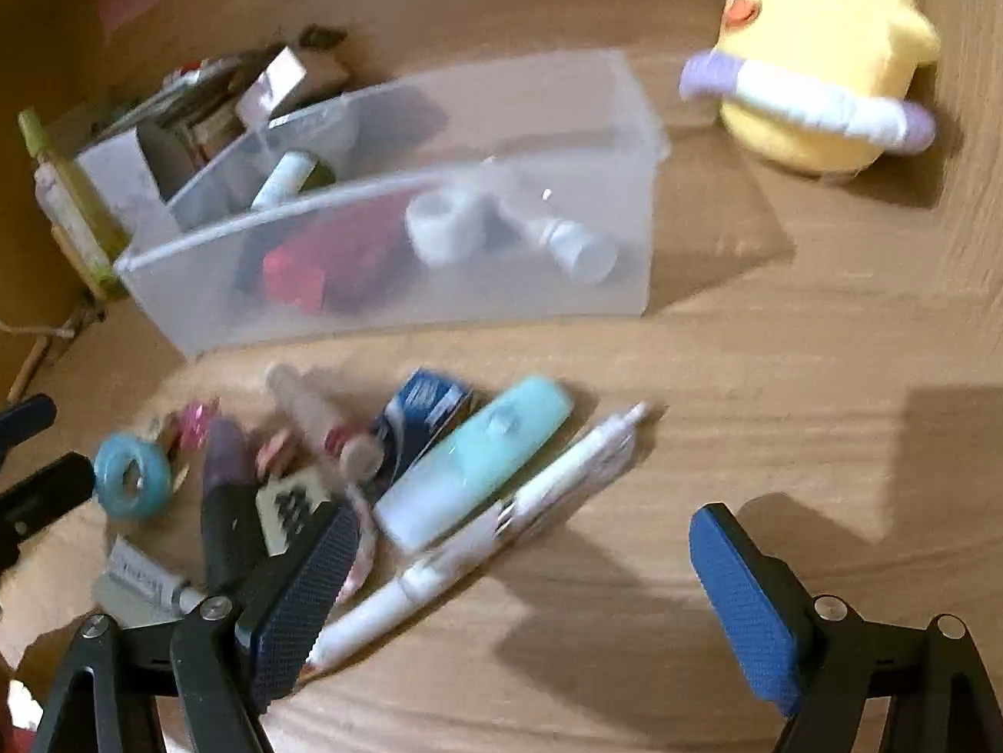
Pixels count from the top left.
direction to move the white pen at (497, 530) to reach the blue tape roll at (131, 476), left or right: left
Moving the white pen at (497, 530) over to the yellow bunny-eared chick plush at (821, 44) requires a horizontal shift in the frame to the right.
The side of the image the mint highlighter at (479, 468) must move toward to reach the blue tape roll at (131, 476) is the left.
The mint highlighter at (479, 468) is the target; the vertical direction the yellow bunny-eared chick plush at (821, 44) needs to travel in the image is down.
In this shot, the vertical image direction of the yellow bunny-eared chick plush at (821, 44) with respect to the white pen at (497, 530) is up.
